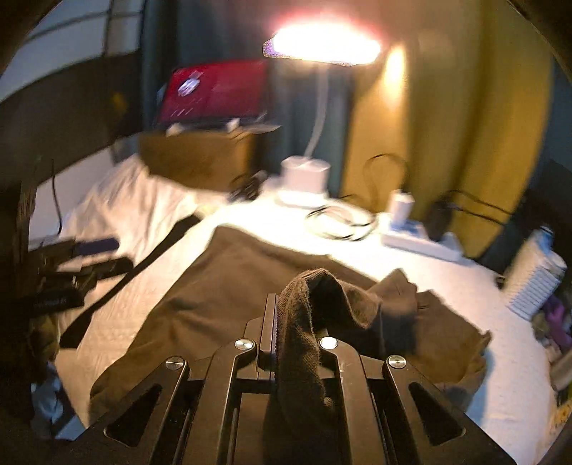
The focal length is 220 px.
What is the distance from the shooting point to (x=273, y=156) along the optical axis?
477mm

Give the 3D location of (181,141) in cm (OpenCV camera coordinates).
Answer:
(-20.8, -21.0, 37.5)

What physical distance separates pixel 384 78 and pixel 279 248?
320mm

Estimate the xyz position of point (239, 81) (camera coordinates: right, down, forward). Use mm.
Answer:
(-93, -340, 360)

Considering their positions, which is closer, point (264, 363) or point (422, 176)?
point (264, 363)

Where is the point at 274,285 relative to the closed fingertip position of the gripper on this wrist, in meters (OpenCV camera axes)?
(-0.013, 0.013, 0.133)

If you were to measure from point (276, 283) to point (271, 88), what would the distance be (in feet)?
1.222

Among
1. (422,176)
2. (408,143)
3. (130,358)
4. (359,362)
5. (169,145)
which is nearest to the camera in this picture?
(359,362)

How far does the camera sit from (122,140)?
1.326 feet

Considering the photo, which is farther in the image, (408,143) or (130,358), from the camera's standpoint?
(408,143)

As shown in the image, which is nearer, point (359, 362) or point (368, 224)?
point (359, 362)

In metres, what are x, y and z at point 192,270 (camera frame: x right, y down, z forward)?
(-0.123, 0.034, 0.276)

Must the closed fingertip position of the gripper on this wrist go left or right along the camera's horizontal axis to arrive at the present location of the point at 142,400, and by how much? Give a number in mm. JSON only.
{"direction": "left", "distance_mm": 46}

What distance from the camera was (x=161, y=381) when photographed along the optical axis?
0.179ft

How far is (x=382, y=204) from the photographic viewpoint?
408mm

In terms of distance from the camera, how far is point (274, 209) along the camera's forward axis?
0.417 m

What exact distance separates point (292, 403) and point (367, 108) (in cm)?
40.6

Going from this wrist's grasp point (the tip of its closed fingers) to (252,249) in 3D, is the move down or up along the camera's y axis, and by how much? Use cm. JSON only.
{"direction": "up", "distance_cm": 3.0}

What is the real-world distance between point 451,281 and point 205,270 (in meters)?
0.398

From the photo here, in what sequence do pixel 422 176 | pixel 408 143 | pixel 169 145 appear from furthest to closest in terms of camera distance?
pixel 169 145
pixel 422 176
pixel 408 143

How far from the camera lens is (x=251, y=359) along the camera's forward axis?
0.248 ft

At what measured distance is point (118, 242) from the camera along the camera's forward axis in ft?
0.689

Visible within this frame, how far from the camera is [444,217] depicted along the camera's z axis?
0.309 metres

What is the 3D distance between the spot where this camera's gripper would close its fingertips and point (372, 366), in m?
0.068

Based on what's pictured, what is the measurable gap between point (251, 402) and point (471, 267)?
453mm

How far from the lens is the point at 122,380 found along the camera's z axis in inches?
5.59

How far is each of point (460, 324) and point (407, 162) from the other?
0.276 metres
